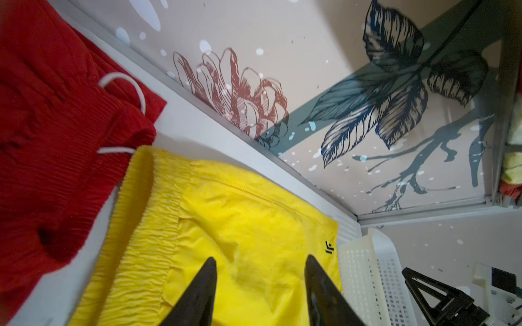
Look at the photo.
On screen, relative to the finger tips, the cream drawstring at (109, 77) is higher.
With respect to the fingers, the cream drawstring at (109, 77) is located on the left.
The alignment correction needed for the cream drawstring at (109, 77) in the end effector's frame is 15.6 cm left and 7.3 cm up.
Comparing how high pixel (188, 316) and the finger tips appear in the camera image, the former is lower.
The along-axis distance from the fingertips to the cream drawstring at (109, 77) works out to 15.0 cm.
